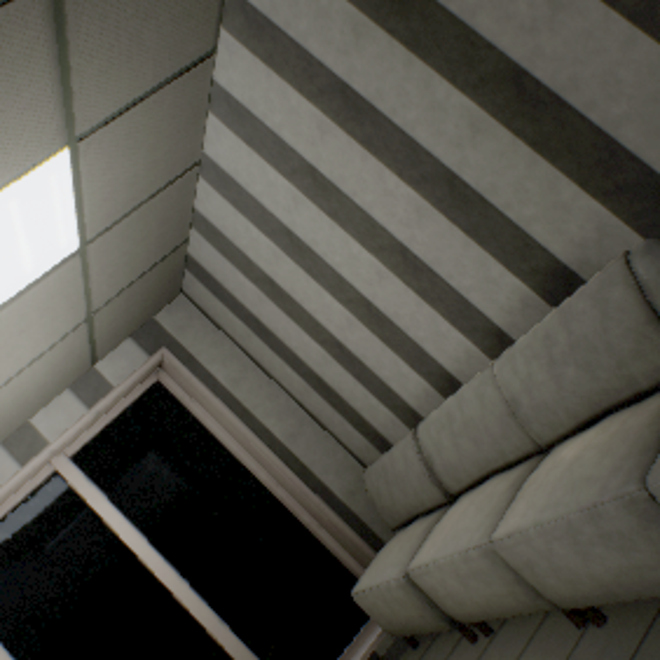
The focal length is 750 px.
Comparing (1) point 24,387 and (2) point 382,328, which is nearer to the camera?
(2) point 382,328

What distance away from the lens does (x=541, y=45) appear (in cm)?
271

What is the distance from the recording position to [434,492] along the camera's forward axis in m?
5.10

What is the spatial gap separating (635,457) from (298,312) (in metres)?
2.89

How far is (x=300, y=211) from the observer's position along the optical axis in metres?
4.45

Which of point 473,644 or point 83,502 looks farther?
point 83,502

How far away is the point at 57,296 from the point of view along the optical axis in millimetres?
4563

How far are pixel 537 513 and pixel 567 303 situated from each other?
924mm

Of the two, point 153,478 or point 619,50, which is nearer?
point 619,50

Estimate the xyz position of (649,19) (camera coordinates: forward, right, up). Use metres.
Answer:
(2.41, 1.00, 0.99)

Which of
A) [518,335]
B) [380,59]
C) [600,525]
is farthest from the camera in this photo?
[518,335]

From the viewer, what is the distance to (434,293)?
13.5 feet

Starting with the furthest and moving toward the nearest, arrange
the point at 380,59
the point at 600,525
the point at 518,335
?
the point at 518,335
the point at 380,59
the point at 600,525

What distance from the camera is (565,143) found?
2929mm

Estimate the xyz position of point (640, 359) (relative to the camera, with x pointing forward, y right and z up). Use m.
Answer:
(3.12, 1.23, -0.11)

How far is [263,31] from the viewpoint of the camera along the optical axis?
3.62m

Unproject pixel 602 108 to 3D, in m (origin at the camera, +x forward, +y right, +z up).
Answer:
(2.73, 0.97, 0.80)

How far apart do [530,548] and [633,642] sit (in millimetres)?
514

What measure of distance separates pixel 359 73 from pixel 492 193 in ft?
2.66

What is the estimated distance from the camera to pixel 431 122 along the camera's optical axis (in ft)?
10.8

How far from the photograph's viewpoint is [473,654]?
15.1 feet

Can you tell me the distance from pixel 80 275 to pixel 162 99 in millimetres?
1349

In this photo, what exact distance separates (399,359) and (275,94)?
185cm
